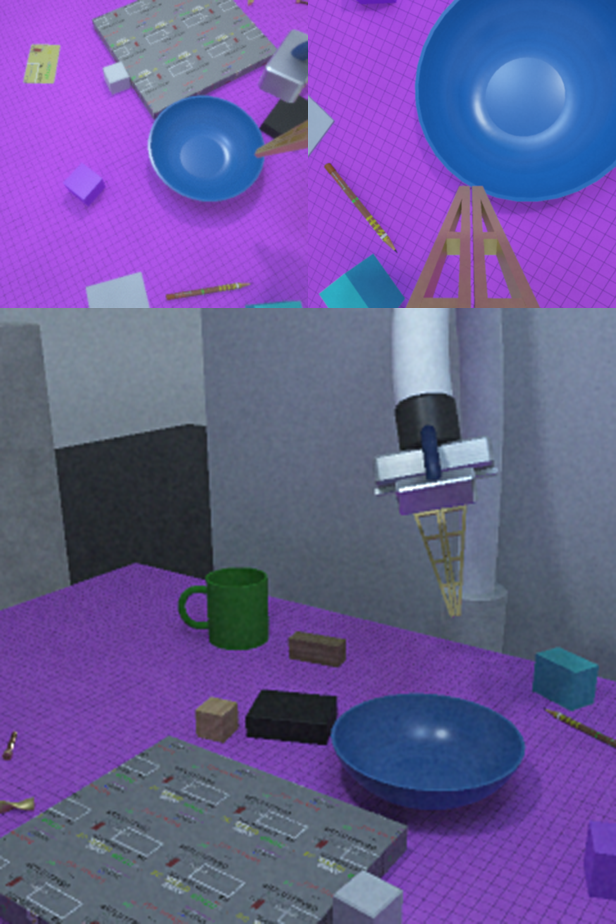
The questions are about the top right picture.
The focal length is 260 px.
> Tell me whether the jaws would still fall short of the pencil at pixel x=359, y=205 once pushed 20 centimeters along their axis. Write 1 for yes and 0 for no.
0
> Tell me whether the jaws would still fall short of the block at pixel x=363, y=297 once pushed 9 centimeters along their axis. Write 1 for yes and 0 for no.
0
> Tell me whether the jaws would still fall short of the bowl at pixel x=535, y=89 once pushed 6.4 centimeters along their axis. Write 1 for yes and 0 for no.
1
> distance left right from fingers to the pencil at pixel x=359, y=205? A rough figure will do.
left: 0.11 meters
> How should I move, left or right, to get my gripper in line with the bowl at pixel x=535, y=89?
right
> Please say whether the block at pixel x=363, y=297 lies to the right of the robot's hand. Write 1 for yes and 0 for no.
0
